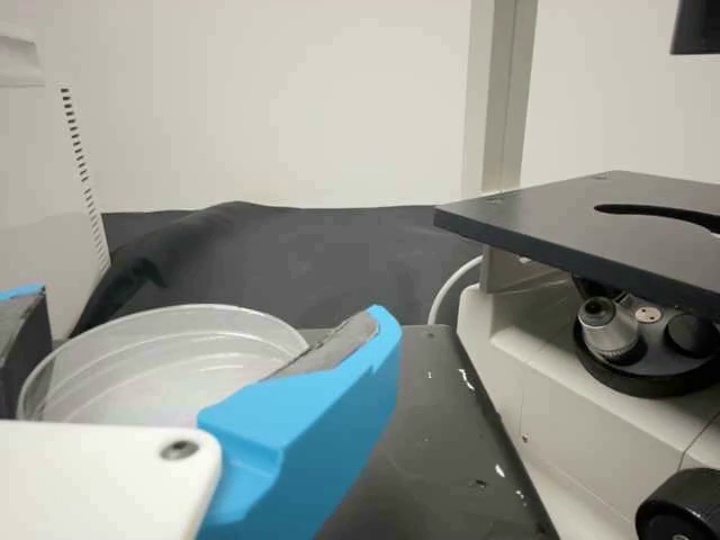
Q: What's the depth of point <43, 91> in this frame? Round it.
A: Somewhere near 55cm.
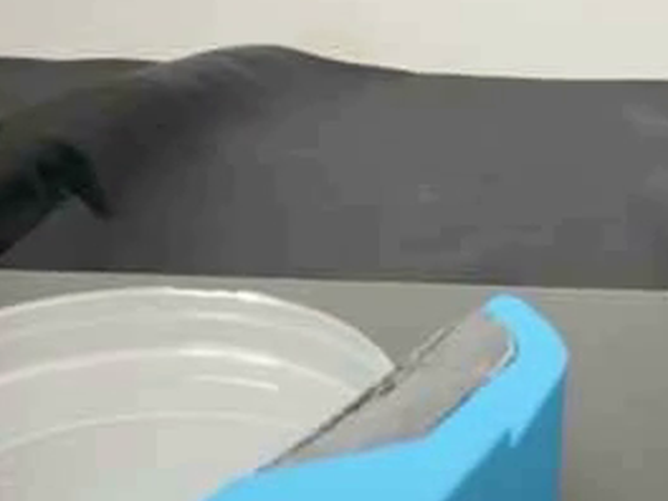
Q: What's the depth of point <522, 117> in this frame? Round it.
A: Somewhere near 81cm.
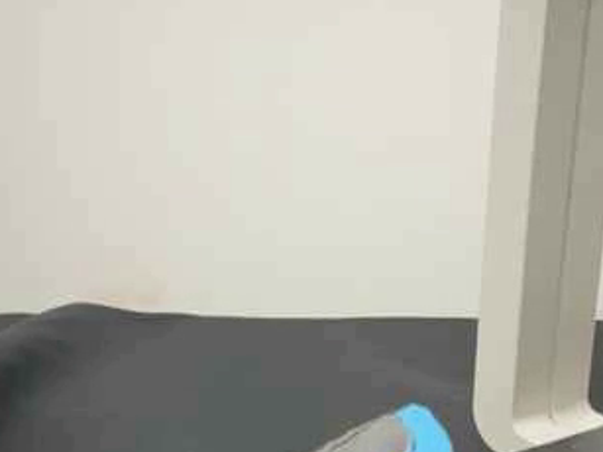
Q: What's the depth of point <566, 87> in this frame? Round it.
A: Somewhere near 30cm.
